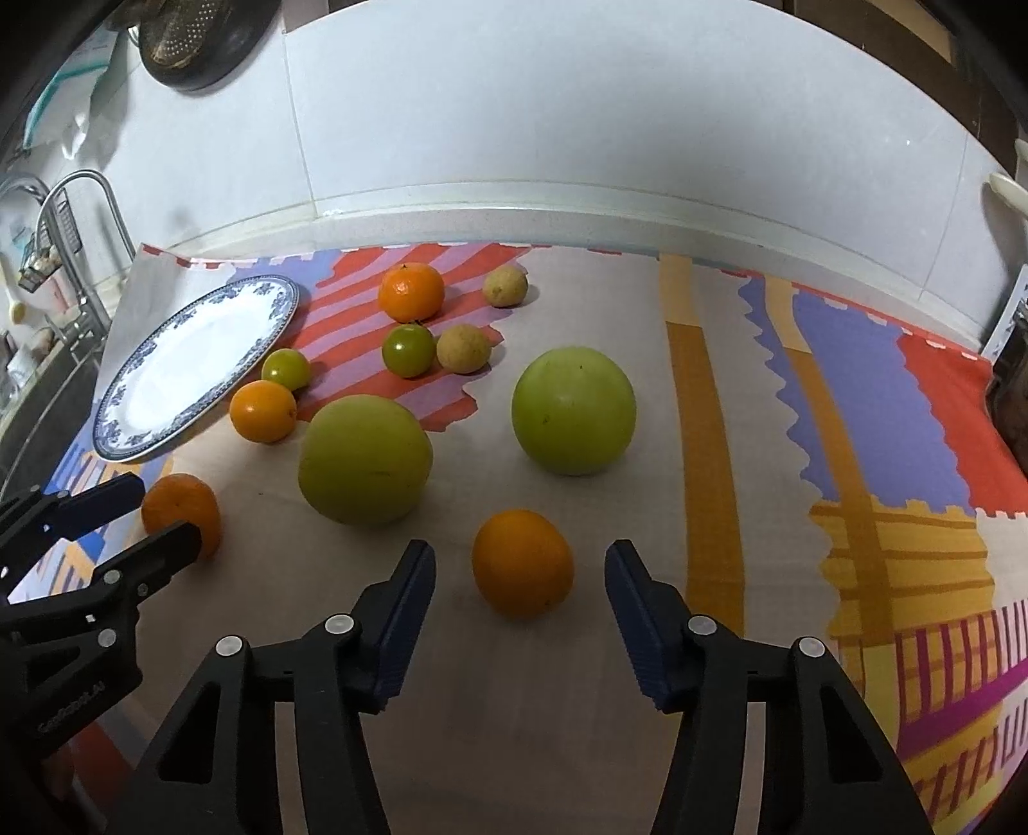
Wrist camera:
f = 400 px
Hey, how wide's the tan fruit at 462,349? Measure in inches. Roughly 1.0 inches.
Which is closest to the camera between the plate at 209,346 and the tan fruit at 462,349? Looks like the tan fruit.
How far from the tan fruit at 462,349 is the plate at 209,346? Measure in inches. 9.2 inches or so.
